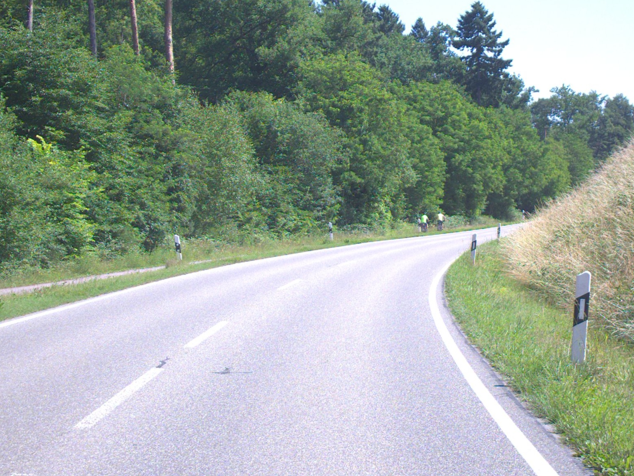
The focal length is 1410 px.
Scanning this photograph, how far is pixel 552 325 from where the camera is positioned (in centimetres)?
1777

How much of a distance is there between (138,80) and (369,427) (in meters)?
51.9

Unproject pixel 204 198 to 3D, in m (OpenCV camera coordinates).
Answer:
(-5.32, -1.84, 66.49)

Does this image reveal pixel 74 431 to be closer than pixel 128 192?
Yes

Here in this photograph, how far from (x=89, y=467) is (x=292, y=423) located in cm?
219

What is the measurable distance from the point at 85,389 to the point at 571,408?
4.33m

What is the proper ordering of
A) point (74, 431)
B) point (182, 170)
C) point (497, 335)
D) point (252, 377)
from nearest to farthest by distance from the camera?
point (74, 431), point (252, 377), point (497, 335), point (182, 170)

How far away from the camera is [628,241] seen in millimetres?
23899

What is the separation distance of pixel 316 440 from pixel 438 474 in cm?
141

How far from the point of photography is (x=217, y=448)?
30.4 ft

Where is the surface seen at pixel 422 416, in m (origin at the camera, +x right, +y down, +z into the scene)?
(0.80, 1.35, 10.70)

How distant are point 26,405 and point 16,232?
34875 millimetres

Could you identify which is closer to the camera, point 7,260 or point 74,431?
point 74,431

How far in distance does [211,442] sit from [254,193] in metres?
63.6

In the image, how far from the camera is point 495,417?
10649 millimetres

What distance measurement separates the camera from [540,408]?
11230 mm

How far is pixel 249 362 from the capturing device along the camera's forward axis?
48.1ft

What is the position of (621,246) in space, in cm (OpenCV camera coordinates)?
(523, 15, 2411)

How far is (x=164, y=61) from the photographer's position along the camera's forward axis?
211 ft

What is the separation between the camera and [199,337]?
17.4 m

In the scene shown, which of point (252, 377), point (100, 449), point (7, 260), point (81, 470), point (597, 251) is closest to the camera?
point (81, 470)

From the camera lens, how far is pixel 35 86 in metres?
56.6

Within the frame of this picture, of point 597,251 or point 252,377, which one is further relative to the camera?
point 597,251
